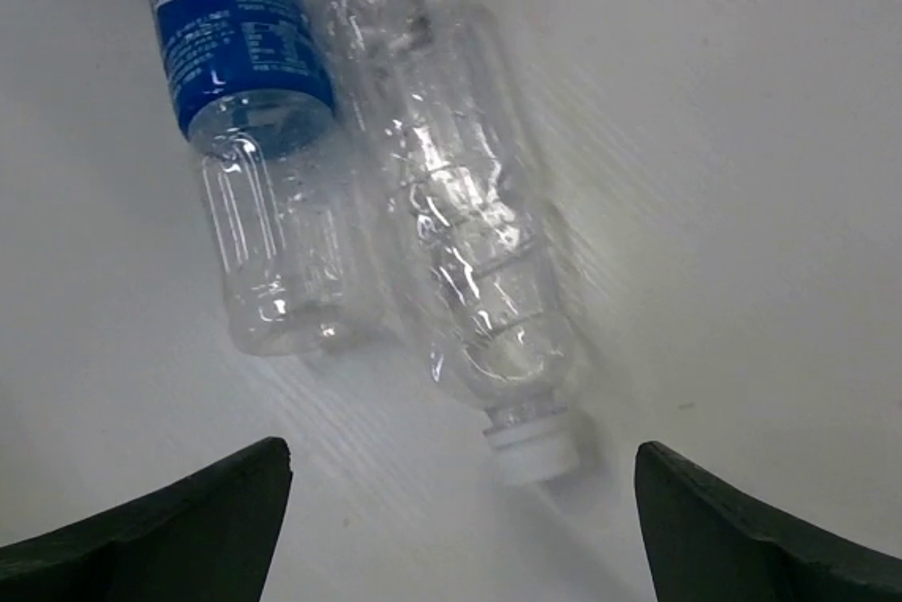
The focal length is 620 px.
If the camera were level and pointing due south, would the blue-labelled bottle seen at x=250, y=86 be toward the east or west?
East.

Suppose the gripper grabbed at its current spot and missed the blue-labelled bottle seen at x=250, y=86; from the camera's view, was the blue-labelled bottle seen at x=250, y=86 to the right or left of the miss?
Left.

